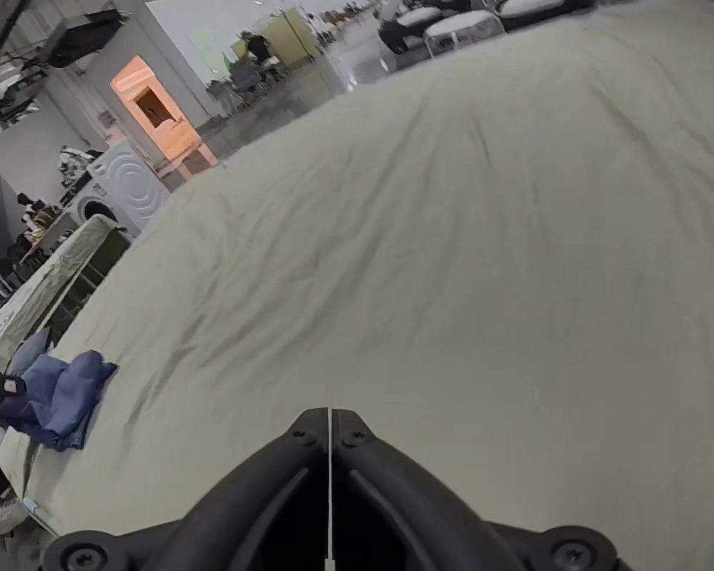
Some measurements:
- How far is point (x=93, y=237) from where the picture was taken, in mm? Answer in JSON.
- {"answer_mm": 1635}
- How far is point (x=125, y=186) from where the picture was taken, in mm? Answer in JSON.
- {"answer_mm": 2300}
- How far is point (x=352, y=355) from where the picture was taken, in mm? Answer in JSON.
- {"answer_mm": 290}
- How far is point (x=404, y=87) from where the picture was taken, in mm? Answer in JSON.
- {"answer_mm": 765}
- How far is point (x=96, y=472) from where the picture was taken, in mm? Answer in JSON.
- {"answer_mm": 325}
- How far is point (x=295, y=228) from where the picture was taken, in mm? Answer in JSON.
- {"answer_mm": 500}
